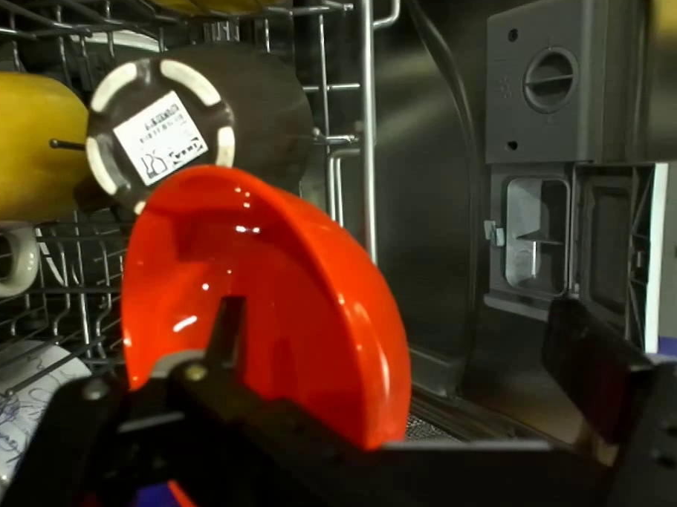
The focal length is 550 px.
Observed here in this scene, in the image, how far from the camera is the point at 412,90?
49.0cm

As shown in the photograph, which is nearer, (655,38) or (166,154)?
(166,154)

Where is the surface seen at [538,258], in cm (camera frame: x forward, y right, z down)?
(38.3, 13.6, 0.4)

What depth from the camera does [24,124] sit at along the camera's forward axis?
251 millimetres

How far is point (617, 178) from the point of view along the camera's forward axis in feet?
1.017

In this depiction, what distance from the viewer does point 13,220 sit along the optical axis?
0.264 m

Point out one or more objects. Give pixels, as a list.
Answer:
- red bowl (299, 310)

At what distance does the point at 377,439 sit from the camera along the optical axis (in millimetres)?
149

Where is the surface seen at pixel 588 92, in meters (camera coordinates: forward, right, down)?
(0.331, 0.145, -0.094)

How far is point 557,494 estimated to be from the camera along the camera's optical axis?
0.283 feet

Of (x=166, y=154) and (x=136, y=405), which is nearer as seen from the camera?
(x=136, y=405)

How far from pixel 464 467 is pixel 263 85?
0.207 m

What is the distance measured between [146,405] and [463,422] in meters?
0.403

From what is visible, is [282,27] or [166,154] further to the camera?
[282,27]

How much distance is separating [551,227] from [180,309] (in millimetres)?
258

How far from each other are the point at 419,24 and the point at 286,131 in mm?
262

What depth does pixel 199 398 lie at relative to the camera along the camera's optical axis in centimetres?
10.2

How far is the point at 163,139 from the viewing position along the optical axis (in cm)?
21.3
